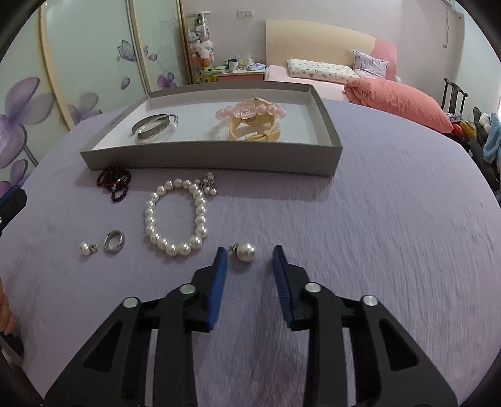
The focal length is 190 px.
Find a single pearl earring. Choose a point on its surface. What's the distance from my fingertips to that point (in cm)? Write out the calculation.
Where the fingertips would meet: pixel (251, 256), depth ≈ 12.9 cm
Single pearl earring: pixel (245, 251), depth ≈ 12.5 cm
Ahead = object depth - fingertip depth = 12.5 - 12.9 = -0.4 cm
Right of the fingertips ≈ -0.4 cm
Down from the fingertips ≈ -0.5 cm
Total distance = √(ahead² + right² + down²) = √((-0.4)² + (-0.4)² + (-0.5)²) = 0.8 cm
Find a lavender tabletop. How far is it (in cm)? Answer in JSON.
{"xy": [376, 235], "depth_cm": 13.3}
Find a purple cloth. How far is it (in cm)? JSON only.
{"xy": [376, 219], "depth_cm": 14.3}
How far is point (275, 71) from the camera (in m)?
1.50
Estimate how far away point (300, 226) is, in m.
0.14
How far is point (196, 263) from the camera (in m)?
0.13
